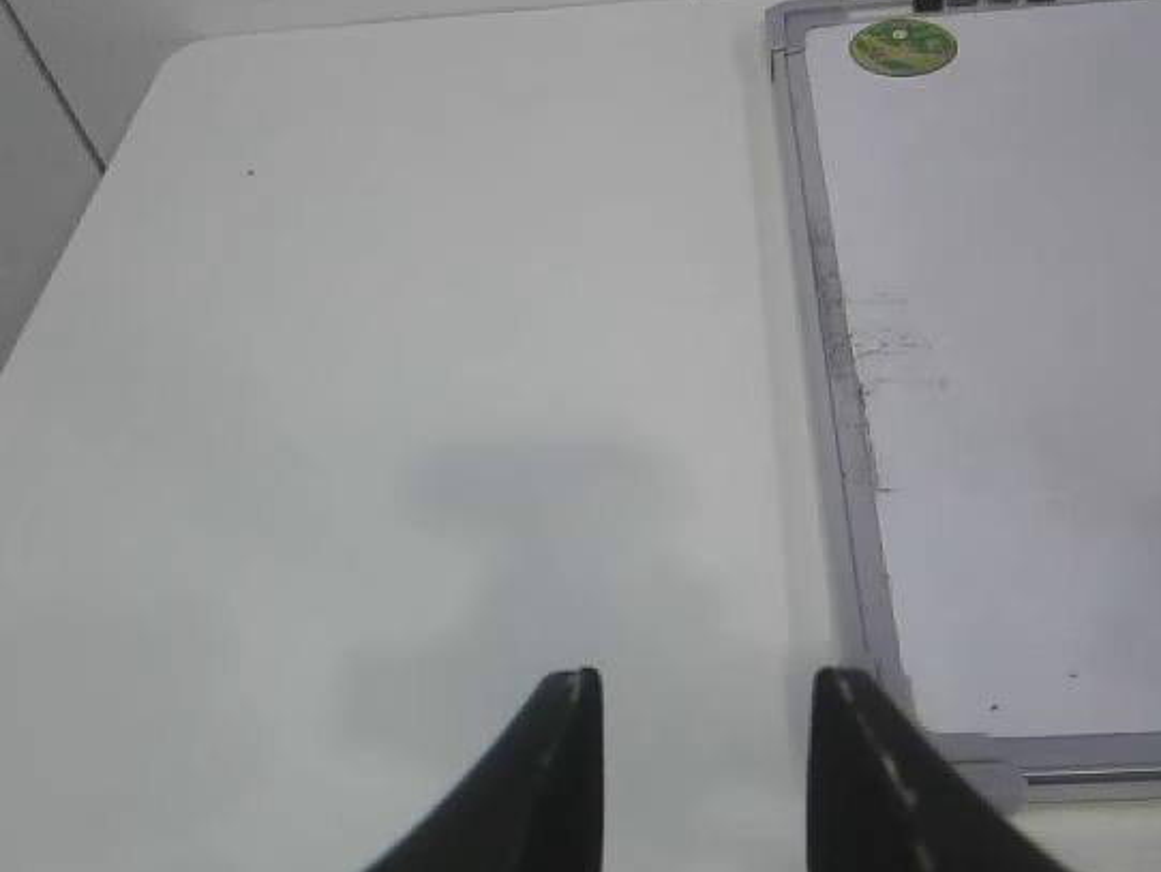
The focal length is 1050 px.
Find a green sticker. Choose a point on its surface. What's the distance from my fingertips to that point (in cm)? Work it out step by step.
Where the fingertips would meet: at (709, 779), depth ≈ 12.0 cm
Green sticker: at (902, 43), depth ≈ 55.0 cm
Ahead = object depth − fingertip depth = 55.0 − 12.0 = 43.0 cm
Right of the fingertips ≈ 11.0 cm
Down from the fingertips ≈ -25.6 cm
Total distance = √(ahead² + right² + down²) = √(43.0² + 11.0² + (-25.6)²) = 51.2 cm
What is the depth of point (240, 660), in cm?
35.8
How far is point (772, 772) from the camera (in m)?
0.32
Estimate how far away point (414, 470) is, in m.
0.41
